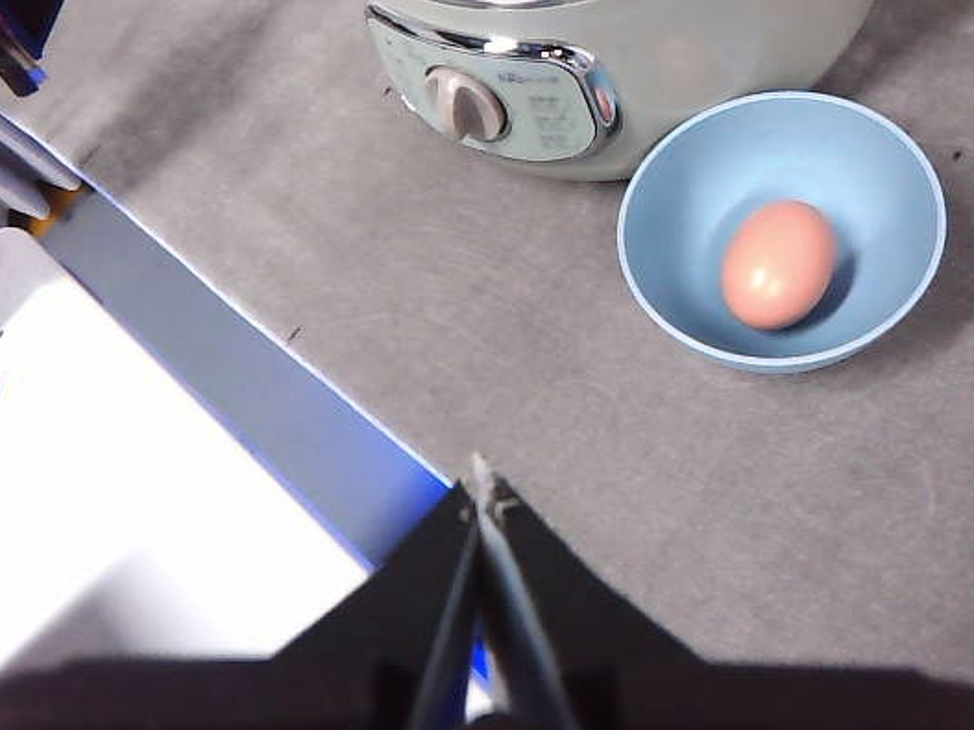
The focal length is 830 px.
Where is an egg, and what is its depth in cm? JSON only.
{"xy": [780, 263], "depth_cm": 33.4}
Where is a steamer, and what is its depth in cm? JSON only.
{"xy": [690, 36], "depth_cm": 31.5}
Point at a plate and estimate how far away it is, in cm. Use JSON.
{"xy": [671, 276], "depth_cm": 37.1}
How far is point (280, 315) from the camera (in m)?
0.454
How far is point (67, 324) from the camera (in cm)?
50.2
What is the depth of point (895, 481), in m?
0.330
